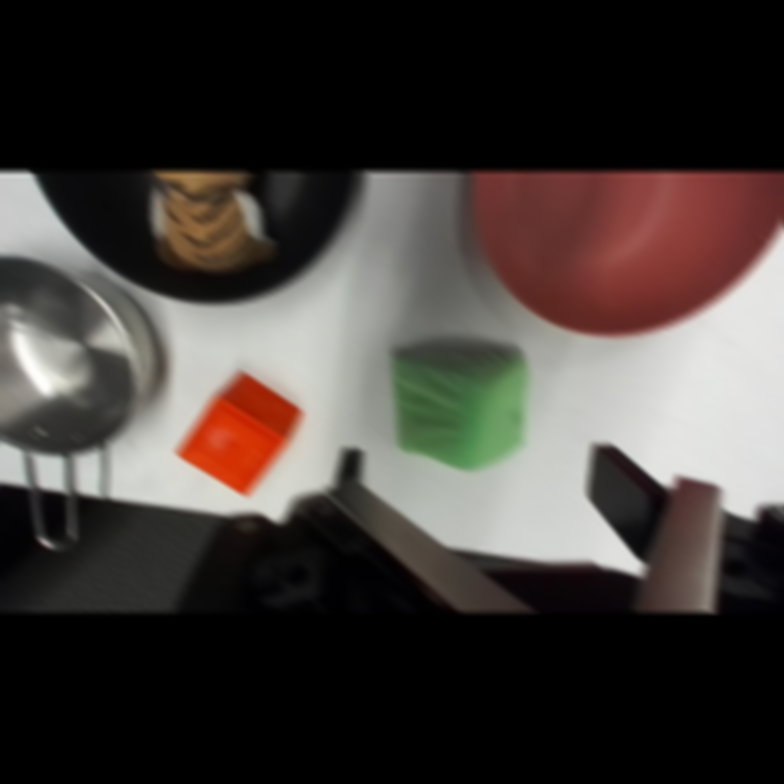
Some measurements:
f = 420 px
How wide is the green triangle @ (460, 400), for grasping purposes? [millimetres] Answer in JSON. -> {"answer_mm": 93}
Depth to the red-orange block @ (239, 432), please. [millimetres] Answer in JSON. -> {"answer_mm": 289}
